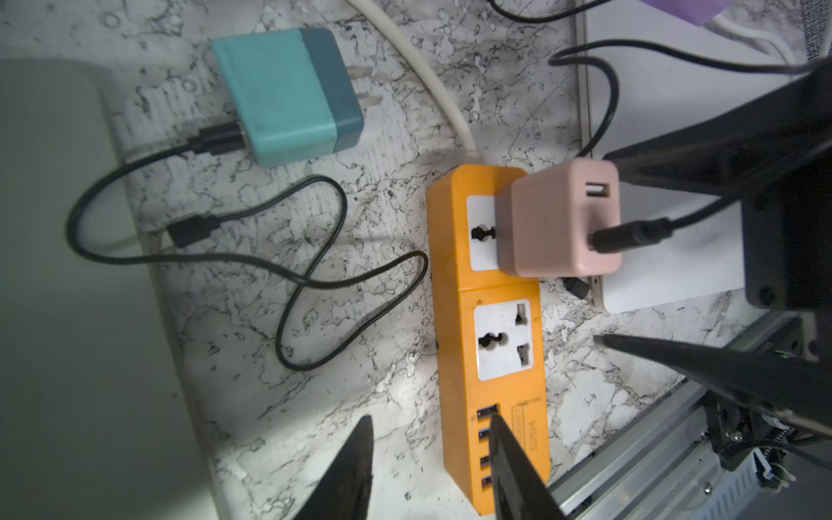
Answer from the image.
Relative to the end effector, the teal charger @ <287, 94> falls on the left.
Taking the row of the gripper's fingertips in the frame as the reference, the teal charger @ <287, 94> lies above it.
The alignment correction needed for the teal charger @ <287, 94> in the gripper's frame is 5.1 centimetres to the left and 9.2 centimetres up.
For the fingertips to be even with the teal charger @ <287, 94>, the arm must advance 6.2 centimetres.
